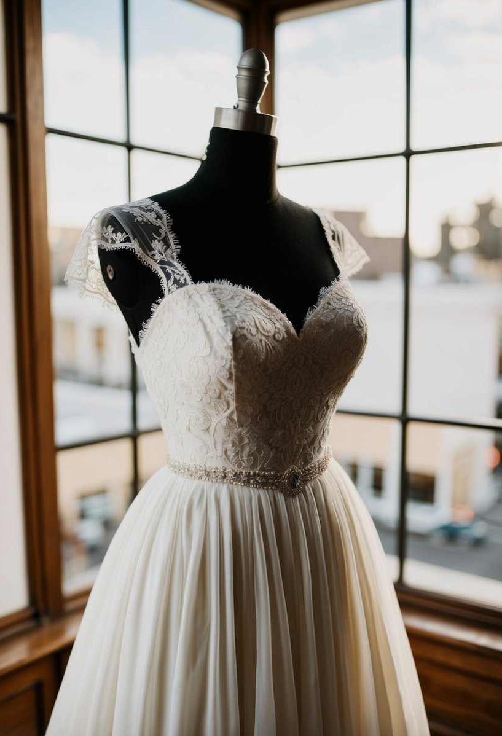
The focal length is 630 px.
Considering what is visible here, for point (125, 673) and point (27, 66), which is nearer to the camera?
point (125, 673)

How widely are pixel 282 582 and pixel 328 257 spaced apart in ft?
2.16

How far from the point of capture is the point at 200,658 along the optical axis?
1.03 metres

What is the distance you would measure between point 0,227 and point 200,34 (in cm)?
98

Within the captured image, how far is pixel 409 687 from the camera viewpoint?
1263 millimetres

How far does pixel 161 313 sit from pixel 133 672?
0.62m

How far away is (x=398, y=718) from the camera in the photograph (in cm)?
120

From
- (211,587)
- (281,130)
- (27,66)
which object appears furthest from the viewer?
(281,130)

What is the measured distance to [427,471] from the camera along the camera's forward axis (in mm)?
2096

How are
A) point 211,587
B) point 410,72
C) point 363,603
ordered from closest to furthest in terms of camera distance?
point 211,587 < point 363,603 < point 410,72

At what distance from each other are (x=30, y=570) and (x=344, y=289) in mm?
1073

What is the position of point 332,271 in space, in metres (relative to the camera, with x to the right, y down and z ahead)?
(0.17, -0.20, 1.29)

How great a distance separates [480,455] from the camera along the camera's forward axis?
6.72ft

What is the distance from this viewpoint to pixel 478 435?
189 centimetres

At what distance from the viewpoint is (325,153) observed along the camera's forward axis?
209 centimetres

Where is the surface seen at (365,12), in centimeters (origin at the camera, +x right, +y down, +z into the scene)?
(35, -109, 192)

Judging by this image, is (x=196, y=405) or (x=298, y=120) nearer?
(x=196, y=405)

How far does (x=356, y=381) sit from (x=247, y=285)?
990 millimetres

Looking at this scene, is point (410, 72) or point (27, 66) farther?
point (410, 72)

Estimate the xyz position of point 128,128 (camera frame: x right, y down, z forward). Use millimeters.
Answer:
(-354, -693, 1813)

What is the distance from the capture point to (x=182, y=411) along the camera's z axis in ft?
3.69

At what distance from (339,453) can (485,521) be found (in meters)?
0.96

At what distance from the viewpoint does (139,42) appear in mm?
1823
